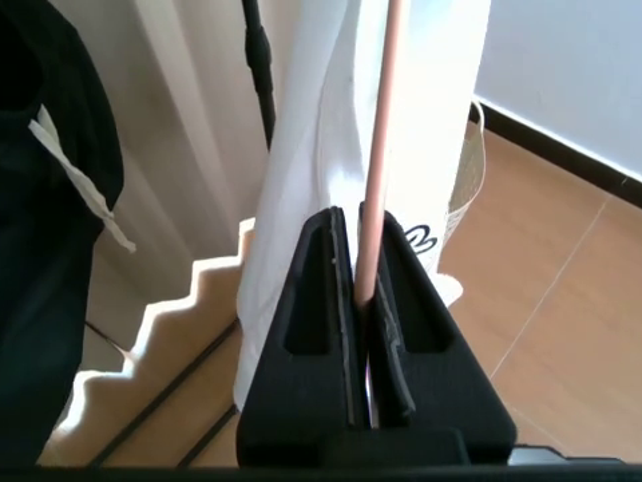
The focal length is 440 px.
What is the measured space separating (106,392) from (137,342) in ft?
0.487

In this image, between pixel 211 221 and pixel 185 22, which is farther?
pixel 211 221

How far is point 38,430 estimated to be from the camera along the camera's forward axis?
41.6 cm

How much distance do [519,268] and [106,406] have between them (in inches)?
46.74

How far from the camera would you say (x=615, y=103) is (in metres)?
1.171

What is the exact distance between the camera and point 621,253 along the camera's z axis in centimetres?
125.8

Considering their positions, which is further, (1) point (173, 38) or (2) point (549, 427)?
(2) point (549, 427)

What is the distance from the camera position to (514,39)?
4.031 ft

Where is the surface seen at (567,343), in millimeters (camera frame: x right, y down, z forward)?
(638, 264, 1125)

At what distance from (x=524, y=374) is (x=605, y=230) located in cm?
54.1

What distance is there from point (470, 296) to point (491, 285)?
0.069 metres

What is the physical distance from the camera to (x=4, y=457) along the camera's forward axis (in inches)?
14.60

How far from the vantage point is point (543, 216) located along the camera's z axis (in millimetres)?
1335

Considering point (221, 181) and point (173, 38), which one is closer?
point (173, 38)

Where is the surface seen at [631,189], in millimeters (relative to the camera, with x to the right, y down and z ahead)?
(919, -153, 1287)

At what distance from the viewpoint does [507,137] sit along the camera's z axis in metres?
1.468

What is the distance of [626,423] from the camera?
1009 mm

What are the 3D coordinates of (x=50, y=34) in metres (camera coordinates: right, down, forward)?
(-0.263, -0.201, 0.417)

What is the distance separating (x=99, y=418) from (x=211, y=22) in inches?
38.71

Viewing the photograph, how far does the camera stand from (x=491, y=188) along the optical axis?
1409mm

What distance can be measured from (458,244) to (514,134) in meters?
0.452
